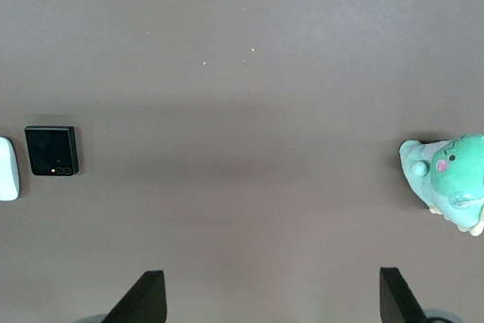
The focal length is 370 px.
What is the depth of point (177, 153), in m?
0.614
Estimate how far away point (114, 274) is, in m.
0.666
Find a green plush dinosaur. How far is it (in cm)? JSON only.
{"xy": [459, 182], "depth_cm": 45.8}
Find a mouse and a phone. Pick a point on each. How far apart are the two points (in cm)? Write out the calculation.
Mouse: at (4, 168), depth ≈ 59.5 cm
Phone: at (52, 151), depth ≈ 59.2 cm
Gap in the image plane ≈ 8.6 cm
Depth gap = 59.5 - 59.2 = 0.3 cm
Total distance = sqrt(gap in the image plane^2 + depth gap^2) = sqrt(8.6^2 + 0.3^2) = 8.6 cm
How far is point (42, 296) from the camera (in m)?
0.676
